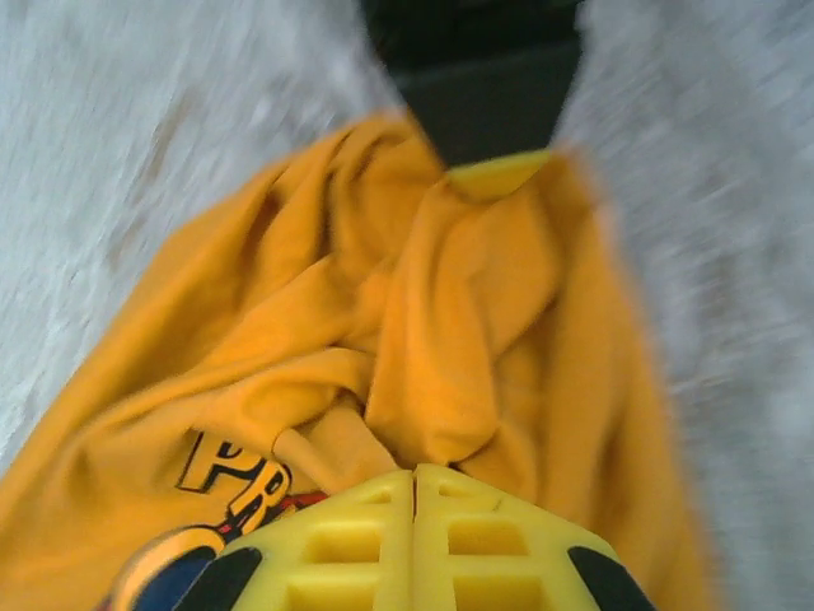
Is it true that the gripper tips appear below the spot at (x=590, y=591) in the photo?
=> no
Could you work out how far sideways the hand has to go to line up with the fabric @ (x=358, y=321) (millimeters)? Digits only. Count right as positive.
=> -22
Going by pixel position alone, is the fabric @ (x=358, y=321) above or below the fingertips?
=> above
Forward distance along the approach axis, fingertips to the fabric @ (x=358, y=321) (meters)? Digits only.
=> 0.115
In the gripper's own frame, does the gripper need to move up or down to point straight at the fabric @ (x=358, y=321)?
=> down
